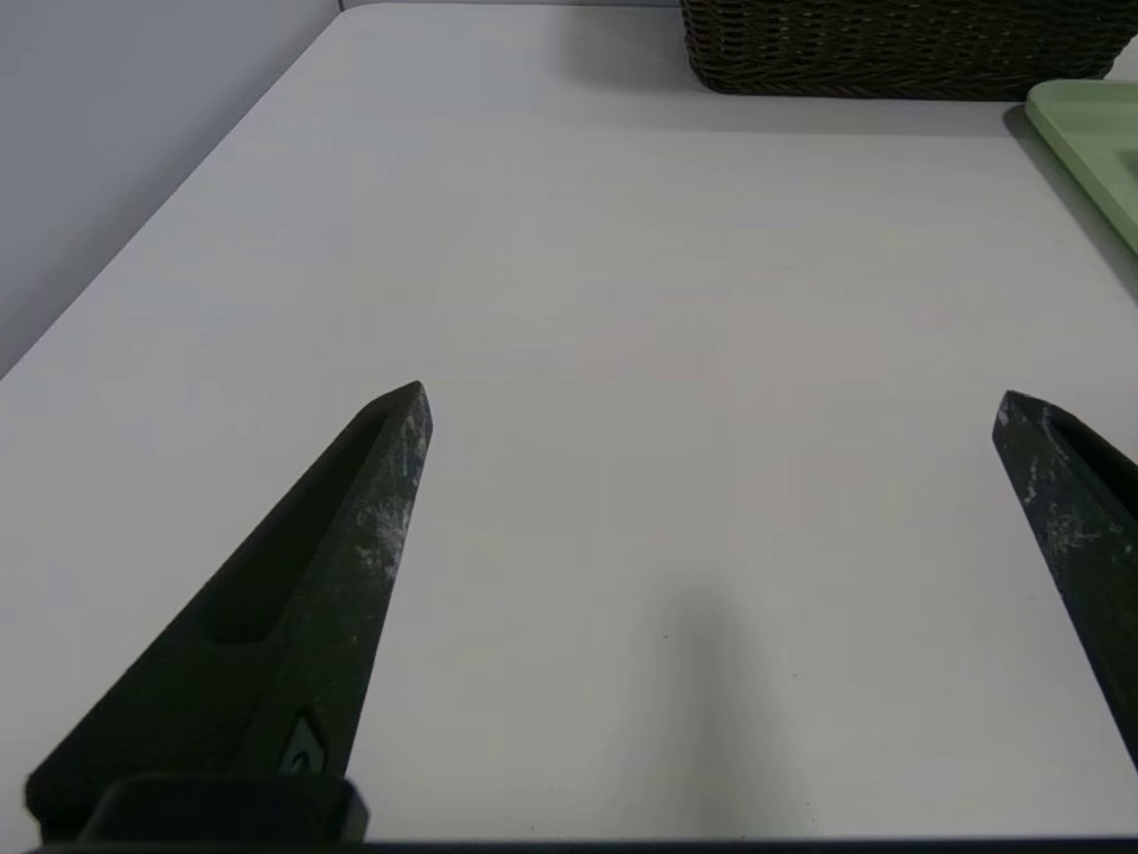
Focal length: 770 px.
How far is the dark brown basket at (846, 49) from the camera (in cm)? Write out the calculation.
True span: about 23.4 cm
Edges: (688, 49), (1121, 49)
Apparent span = 1121 - 688 = 433 px
Distance from the camera = focal length * true span / apparent span = 770 * 23.4 / 433 = 41.6 cm
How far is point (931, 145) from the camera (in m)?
0.392
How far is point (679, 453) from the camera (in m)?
0.237
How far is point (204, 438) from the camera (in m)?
0.239
